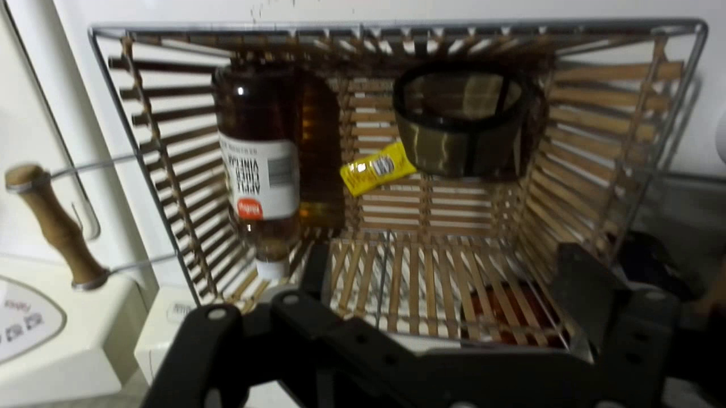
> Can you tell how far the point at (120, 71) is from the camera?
~281 millimeters
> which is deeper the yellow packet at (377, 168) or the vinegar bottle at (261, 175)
the yellow packet
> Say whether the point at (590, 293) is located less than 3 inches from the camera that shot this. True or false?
false
